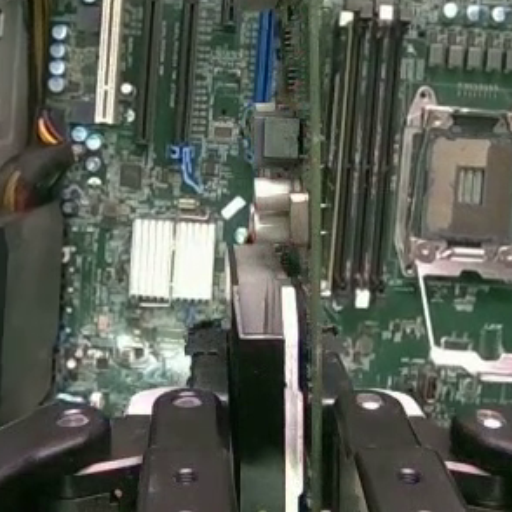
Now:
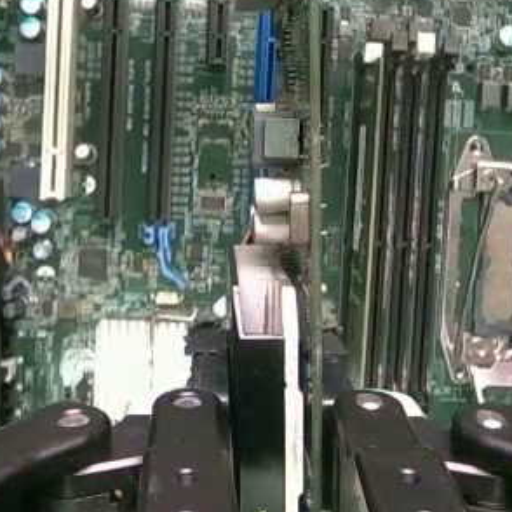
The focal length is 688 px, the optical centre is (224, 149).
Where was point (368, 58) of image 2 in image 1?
[342, 22]
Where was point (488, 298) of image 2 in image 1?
[432, 211]
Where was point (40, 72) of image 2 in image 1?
[96, 28]
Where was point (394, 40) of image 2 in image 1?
[362, 10]
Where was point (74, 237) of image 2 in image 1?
[116, 155]
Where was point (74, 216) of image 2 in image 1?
[117, 139]
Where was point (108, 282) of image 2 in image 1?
[142, 191]
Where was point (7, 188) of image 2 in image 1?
[68, 116]
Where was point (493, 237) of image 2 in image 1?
[436, 164]
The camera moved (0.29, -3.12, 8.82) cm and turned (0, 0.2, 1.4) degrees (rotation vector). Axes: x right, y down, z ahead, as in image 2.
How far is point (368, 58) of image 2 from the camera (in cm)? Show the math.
Same point in image 1: (342, 22)
Lens distortion: small
Corrected for the turn = (342, 22) rotated by (0, -0.2, -1.4) degrees = (336, 19)
Parallax in y = 19 − 58 = -39 px
Pixels from centre = 19 − 149 = -130 px
Depth = (focal length × move down − pixels from centre × move ahead) ÷ parallax = (688 × (-3.12) − (-130) × 8.82) ÷ (-39) = (-2146.56 − (-1146.6)) ÷ (-39) = -999.96 ÷ (-39) = 25.6 cm
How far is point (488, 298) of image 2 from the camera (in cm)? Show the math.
Same point in image 1: (432, 211)
Lens distortion: small
Corrected for the turn = (432, 211) rotated by (0, -0.2, -1.4) degrees = (431, 206)
Parallax in y = 206 − 298 = -92 px
Pixels from centre = 206 − 149 = 57 px
Depth = (focal length × move down − pixels from centre × move ahead) ÷ parallax = (688 × (-3.12) − 57 × 8.82) ÷ (-92) = (-2146.56 − 502.74) ÷ (-92) = -2649.3 ÷ (-92) = 28.8 cm
